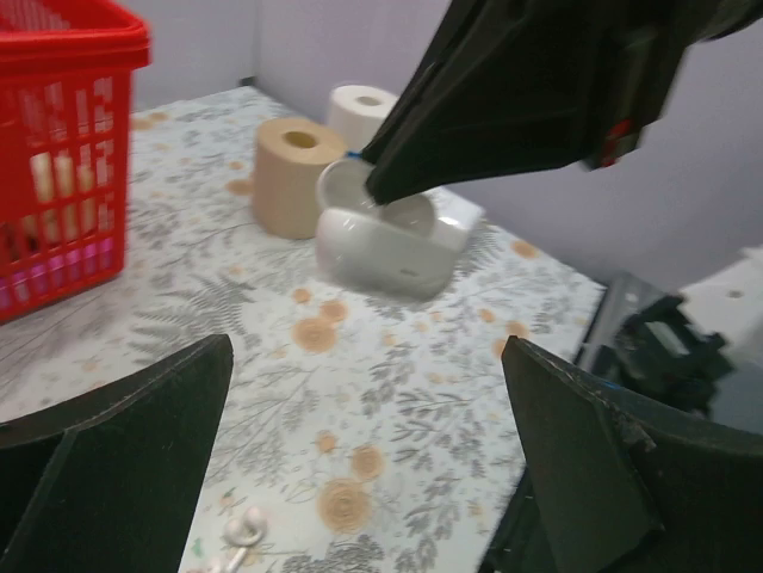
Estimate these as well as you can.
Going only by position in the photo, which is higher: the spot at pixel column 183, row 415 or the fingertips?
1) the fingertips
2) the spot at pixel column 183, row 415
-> 1) the fingertips
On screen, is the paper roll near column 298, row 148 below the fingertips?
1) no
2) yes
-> 1) no
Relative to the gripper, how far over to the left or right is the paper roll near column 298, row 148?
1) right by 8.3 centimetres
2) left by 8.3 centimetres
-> 2) left by 8.3 centimetres
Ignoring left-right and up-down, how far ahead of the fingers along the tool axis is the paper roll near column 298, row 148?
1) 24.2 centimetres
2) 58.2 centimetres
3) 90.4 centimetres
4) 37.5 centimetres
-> 4) 37.5 centimetres
